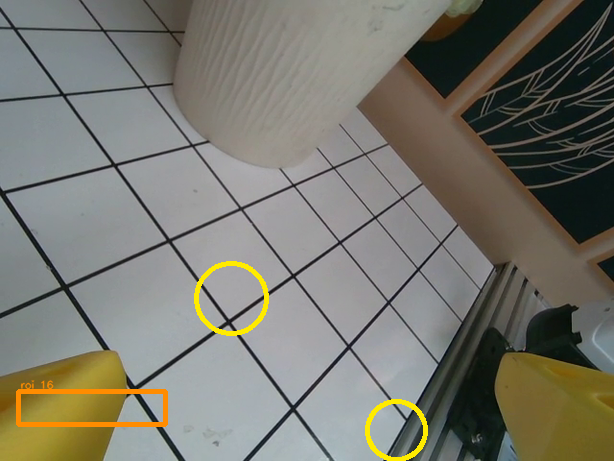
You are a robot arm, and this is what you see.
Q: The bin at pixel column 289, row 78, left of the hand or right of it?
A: It's left for the bin at pixel column 289, row 78.
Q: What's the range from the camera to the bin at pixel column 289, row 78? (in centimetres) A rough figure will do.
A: It's about 38cm away.
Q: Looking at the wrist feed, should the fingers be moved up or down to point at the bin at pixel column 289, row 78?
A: Looks like up.
